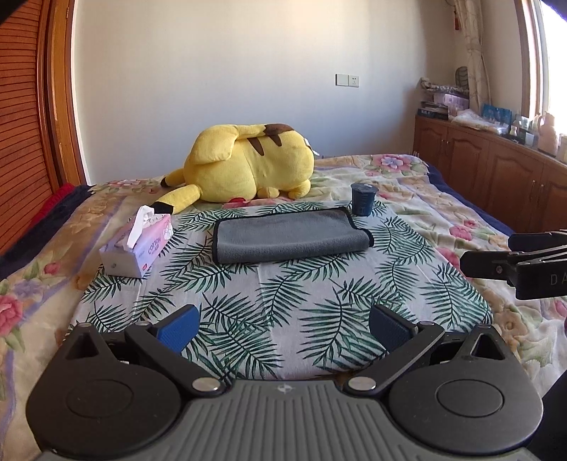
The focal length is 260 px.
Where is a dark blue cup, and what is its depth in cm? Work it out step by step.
Pixel: (362, 199)
Endpoints: (364, 183), (364, 216)
Size in the image = 216 − 183 = 33 px
True size ≈ 7.8 cm
Depth = focal length × true size / size in the image = 260 × 7.8 / 33 = 61.5 cm
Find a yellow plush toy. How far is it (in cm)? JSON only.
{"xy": [248, 163], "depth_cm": 70.1}
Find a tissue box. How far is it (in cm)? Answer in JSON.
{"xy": [138, 245], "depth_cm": 39.3}
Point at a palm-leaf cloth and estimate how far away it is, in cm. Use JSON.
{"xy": [284, 305], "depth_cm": 35.8}
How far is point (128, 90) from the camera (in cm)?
126.4
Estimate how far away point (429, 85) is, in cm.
143.1
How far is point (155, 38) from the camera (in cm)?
111.9
